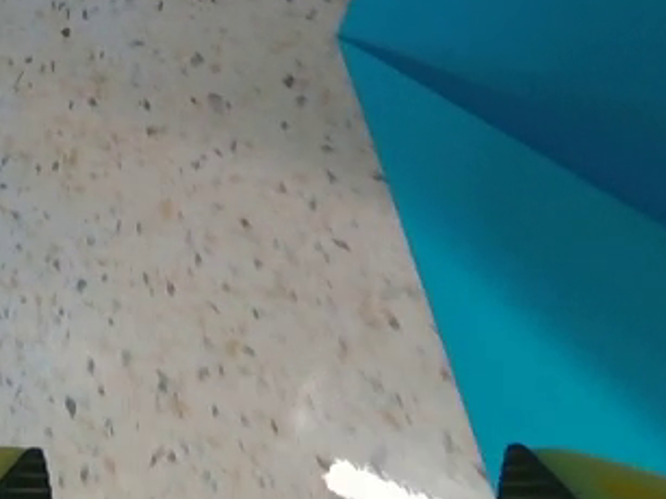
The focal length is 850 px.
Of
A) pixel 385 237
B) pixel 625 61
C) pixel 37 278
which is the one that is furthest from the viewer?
pixel 37 278

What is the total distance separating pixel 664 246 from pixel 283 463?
0.085 metres

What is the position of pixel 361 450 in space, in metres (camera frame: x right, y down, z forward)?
(0.005, 0.039, 0.169)

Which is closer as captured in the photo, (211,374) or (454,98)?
(454,98)

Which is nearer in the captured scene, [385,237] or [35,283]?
[385,237]

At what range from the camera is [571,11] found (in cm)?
14.4

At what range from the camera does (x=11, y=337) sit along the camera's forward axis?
20.1cm

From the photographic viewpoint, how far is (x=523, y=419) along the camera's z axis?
15.5cm

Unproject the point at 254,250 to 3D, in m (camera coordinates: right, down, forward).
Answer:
(-0.016, 0.000, 0.173)

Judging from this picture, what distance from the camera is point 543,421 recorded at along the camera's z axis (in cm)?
15.4

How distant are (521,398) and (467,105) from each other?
5.2cm

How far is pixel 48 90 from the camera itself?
18.9 cm

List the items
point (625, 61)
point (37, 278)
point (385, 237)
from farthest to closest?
point (37, 278)
point (385, 237)
point (625, 61)

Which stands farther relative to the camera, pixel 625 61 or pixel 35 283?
pixel 35 283

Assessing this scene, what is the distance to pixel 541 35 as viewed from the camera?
0.146 meters

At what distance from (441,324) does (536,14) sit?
0.058m

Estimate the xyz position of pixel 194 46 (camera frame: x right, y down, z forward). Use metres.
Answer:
(-0.029, -0.042, 0.173)

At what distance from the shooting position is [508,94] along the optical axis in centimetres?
14.9

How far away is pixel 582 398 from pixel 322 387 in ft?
0.160

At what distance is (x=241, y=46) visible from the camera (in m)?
0.169

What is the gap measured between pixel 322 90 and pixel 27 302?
3.54 inches

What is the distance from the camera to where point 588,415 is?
150 mm
